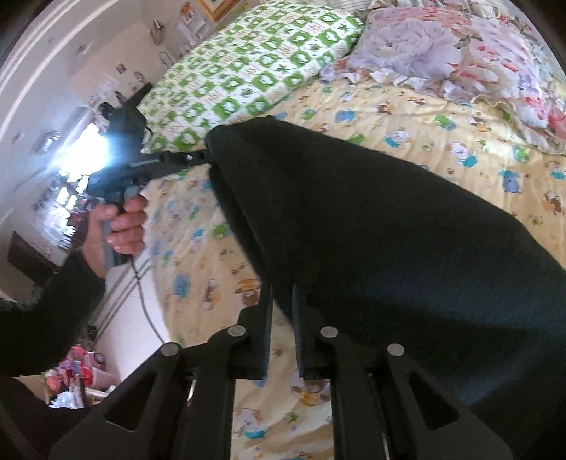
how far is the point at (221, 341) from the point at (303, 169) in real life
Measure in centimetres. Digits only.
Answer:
16.0
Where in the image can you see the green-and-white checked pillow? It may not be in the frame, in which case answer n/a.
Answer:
(255, 67)
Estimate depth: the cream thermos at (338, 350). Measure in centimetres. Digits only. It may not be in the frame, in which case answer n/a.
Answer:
n/a
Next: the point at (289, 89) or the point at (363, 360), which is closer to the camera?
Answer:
point at (363, 360)
